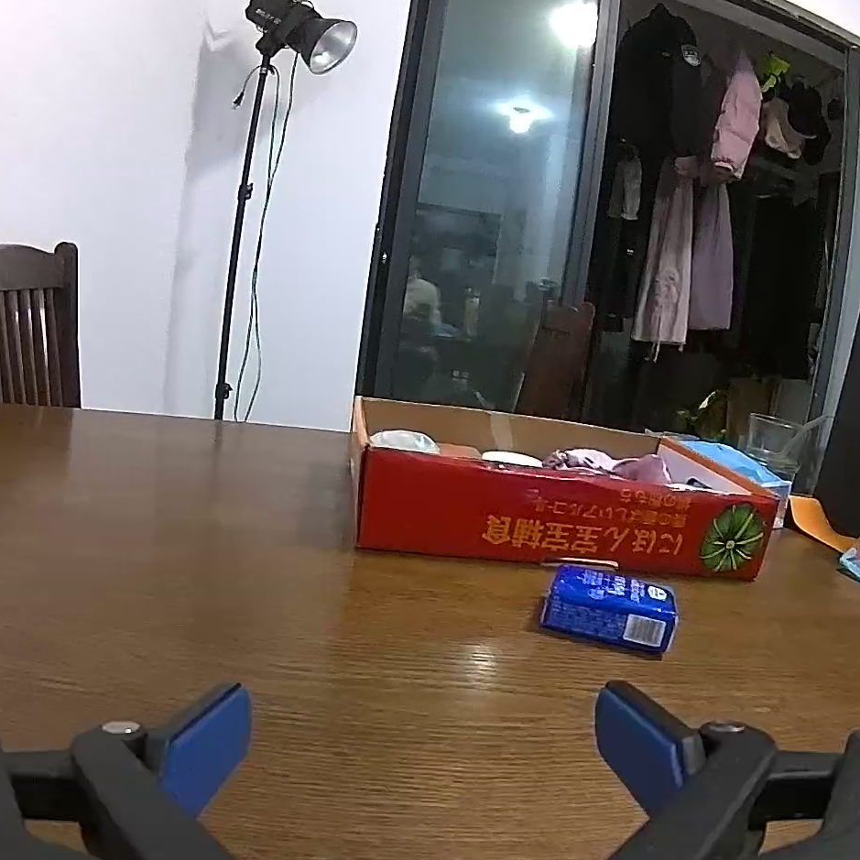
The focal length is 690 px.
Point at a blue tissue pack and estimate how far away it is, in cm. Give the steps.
Position in the image: (608, 606)
Edge pixels: (547, 594), (676, 623)
Apparent size = √((676 − 547)² + (623 − 594)²) = 132 px
True size ≈ 7.4 cm
Distance from the camera = focal length × true size ÷ apparent size = 690 × 7.4 ÷ 132 = 38.7 cm
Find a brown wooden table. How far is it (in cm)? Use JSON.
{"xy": [63, 574], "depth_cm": 35.4}
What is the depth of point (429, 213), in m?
2.008
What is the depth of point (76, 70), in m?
0.922
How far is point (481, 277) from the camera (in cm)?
211.2
